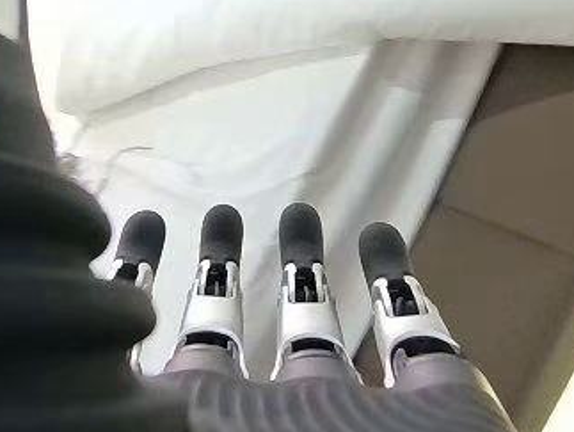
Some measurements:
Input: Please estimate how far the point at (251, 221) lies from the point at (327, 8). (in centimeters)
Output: Roughly 26.2 cm.
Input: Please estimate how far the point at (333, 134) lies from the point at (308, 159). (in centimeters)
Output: Roughly 4.0 cm.
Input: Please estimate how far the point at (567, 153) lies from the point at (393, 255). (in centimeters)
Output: Roughly 49.7 cm.
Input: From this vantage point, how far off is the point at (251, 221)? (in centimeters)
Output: Roughly 64.6 cm.
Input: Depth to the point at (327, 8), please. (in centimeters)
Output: Roughly 58.0 cm.
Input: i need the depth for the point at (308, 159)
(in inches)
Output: Roughly 24.1 in.
